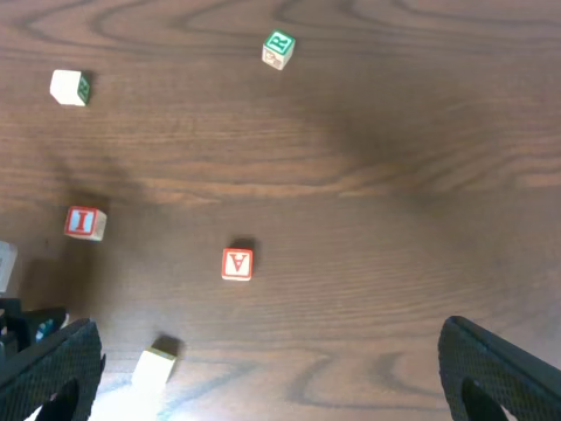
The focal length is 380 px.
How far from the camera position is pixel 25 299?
0.39 meters

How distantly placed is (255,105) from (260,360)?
29.9 cm

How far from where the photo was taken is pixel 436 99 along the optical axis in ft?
1.65

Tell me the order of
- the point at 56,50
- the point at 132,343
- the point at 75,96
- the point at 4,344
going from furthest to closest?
the point at 56,50, the point at 75,96, the point at 132,343, the point at 4,344

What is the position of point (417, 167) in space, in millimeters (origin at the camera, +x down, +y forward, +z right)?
(-53, 476, 169)

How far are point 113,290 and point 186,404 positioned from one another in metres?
0.14

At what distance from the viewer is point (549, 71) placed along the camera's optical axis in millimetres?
530

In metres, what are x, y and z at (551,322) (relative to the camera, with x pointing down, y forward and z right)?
(0.129, 0.448, 0.311)

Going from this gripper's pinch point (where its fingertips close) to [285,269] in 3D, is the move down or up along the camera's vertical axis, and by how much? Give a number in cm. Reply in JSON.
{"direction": "down", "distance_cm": 3.2}

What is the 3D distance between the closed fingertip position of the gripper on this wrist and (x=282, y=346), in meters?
0.34

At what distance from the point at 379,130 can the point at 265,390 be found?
332 mm

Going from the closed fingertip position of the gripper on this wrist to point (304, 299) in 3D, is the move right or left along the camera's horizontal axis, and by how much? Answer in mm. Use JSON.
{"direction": "right", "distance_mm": 31}

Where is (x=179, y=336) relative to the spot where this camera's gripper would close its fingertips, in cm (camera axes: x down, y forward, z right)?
(10.0, 30.6, -10.4)

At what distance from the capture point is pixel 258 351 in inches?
16.00

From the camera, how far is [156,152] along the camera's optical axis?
445 millimetres

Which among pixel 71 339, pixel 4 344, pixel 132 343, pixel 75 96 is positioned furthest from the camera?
pixel 75 96

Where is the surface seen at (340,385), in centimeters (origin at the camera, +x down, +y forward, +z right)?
(18.6, 40.7, 6.4)

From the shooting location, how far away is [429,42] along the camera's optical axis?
1.713ft

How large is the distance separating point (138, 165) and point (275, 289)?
0.21 metres

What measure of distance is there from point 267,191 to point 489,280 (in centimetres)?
28.0

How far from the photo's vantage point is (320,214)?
0.45 m

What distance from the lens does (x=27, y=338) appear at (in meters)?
0.29

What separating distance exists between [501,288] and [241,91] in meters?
0.39

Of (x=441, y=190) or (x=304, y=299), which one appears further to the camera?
(x=441, y=190)

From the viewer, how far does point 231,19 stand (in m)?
0.50

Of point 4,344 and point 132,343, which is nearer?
point 4,344

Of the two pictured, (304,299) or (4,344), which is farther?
(304,299)
